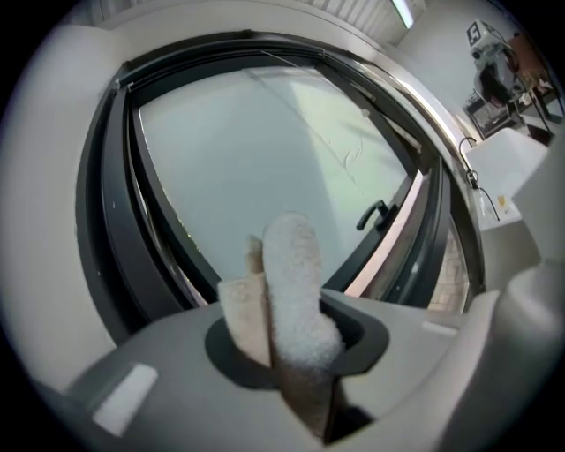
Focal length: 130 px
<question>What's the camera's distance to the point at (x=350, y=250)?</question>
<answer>Approx. 11 in.</answer>
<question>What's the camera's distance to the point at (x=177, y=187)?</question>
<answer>Approx. 8 in.</answer>
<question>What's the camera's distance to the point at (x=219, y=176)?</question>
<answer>Approx. 9 in.</answer>
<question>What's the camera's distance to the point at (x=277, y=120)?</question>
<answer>Approx. 12 in.</answer>
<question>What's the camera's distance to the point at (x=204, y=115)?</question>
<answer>Approx. 10 in.</answer>
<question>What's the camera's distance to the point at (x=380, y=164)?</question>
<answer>Approx. 16 in.</answer>
